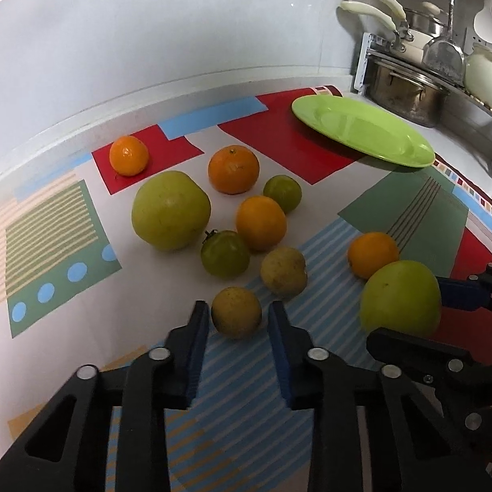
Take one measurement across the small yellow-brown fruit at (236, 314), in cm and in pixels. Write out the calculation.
Real size ≈ 2.7 cm
Edge pixels: (236, 286), (236, 339)
Apparent size = 339 − 286 = 53 px
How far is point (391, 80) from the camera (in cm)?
35.8
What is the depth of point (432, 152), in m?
0.25
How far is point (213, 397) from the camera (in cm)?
10.6
